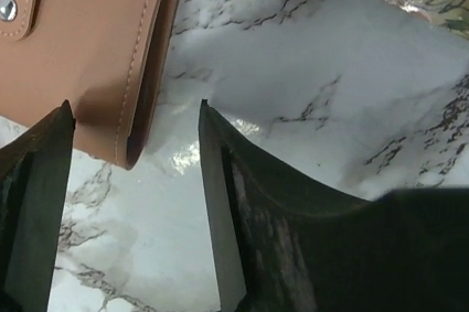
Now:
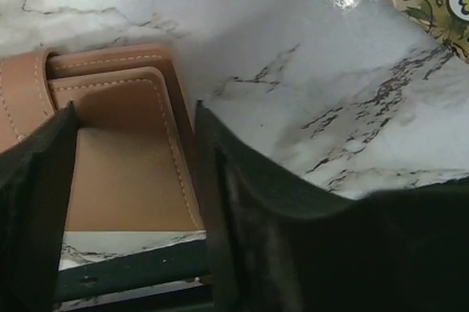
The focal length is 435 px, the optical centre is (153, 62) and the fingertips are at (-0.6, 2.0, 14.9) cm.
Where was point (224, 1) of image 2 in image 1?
[253, 42]
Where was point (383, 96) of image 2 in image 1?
[451, 119]
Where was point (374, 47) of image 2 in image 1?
[426, 68]
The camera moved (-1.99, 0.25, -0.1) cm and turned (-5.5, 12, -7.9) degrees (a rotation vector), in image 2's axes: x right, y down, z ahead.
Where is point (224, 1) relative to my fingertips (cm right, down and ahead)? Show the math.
Same point in image 1: (253, 42)
Lens distortion: small
Without the rotation = (253, 42) rotated by (5.5, -12, 7.9) degrees = (165, 8)
Parallax in x = 165 - 224 = -59 px
Pixels from centre = 165 - 153 = 12 px
Depth = (focal length × move right - pixels from centre × move ahead) / parallax = (435 × (-1.99) - 12 × (-0.1)) / (-59) = (-865.65 - (-1.2)) / (-59) = -864.45 / (-59) = 14.7 cm
Right of the camera = (x - centre x) × depth / focal length = (224 - 153) × 14.7 / 435 = 2.4 cm
Down from the camera = (y - centre y) × depth / focal length = (1 - 62) × 14.7 / 435 = -2.1 cm
From the fingertips = (right, down, depth) - fingertips = (2.4, -2.1, 14.7) - (-0.6, 2.0, 14.9) = (3.0, -4.1, -0.2) cm
Between the fingers? no
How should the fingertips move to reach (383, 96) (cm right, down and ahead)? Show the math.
Same point in image 1: (451, 119)
Lens distortion: small
Without the rotation = (451, 119) rotated by (5.5, -12, 7.9) degrees = (324, 103)
Parallax in x = 324 - 383 = -59 px
Pixels from centre = 324 - 153 = 171 px
Depth = (focal length × move right - pixels from centre × move ahead) / parallax = (435 × (-1.99) - 171 × (-0.1)) / (-59) = (-865.65 - (-17.1)) / (-59) = -848.55 / (-59) = 14.4 cm
Right of the camera = (x - centre x) × depth / focal length = (383 - 153) × 14.4 / 435 = 7.6 cm
Down from the camera = (y - centre y) × depth / focal length = (96 - 62) × 14.4 / 435 = 1.1 cm
From the fingertips = (right, down, depth) - fingertips = (7.6, 1.1, 14.4) - (-0.6, 2.0, 14.9) = (8.2, -0.9, -0.5) cm
Between the fingers? no
